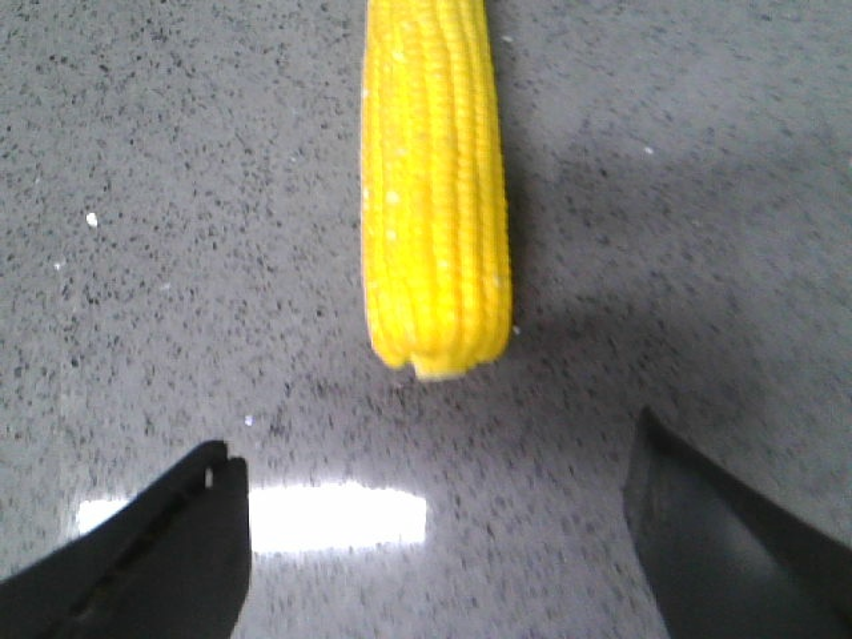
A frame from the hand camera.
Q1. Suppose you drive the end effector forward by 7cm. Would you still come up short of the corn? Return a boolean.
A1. True

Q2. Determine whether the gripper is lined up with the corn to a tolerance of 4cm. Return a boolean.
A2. True

